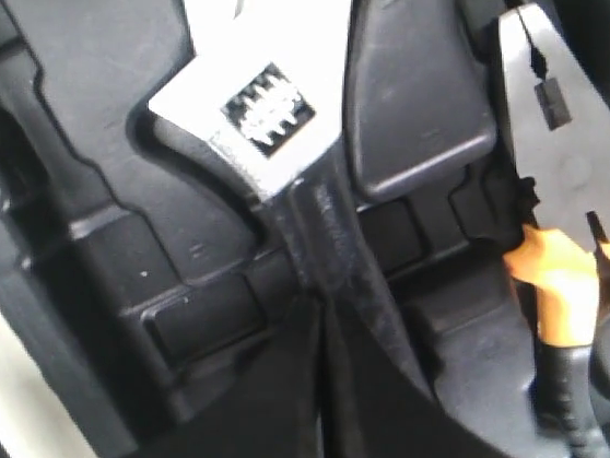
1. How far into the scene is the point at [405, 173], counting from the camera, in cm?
~12.6 cm
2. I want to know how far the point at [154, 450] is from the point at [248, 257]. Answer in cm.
~7.9 cm
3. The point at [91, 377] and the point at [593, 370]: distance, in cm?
~13.4 cm
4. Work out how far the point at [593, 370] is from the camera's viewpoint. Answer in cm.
~15.3 cm
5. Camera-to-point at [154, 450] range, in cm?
~6.1 cm
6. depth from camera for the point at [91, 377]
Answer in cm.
~13.7 cm
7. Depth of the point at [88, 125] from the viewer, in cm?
~12.5 cm
